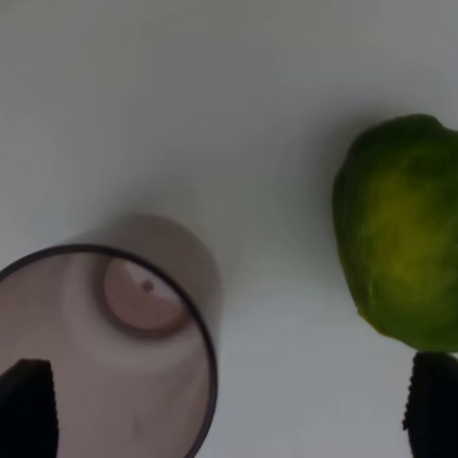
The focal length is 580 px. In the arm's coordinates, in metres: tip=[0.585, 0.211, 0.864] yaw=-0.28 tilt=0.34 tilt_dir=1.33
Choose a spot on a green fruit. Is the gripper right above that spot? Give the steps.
Green fruit: at (426, 234)
Where the gripper would land: (228, 290)
Gap right in the picture ≈ 0.058 m
Gap up in the picture ≈ 0.026 m
Picture right, in the arm's axes = (cos(yaw), sin(yaw)) = (cos(-0.28), sin(-0.28)) = (0.961, -0.276)
Picture up, in the arm's axes = (-sin(yaw), cos(yaw)) = (0.276, 0.961)
Move = gap right * picture right + gap up * picture up = 0.058 * (0.961, -0.276) + 0.026 * (0.276, 0.961) = (0.063, 0.009) m
New position = tip + move = (0.585, 0.211) + (0.063, 0.009) = (0.648, 0.220) m
Length of the move = sqrt(0.063^2 + 0.009^2) = 0.064 m
Lined up (within 0.02 m)? 0.064 >= 0.02, so no
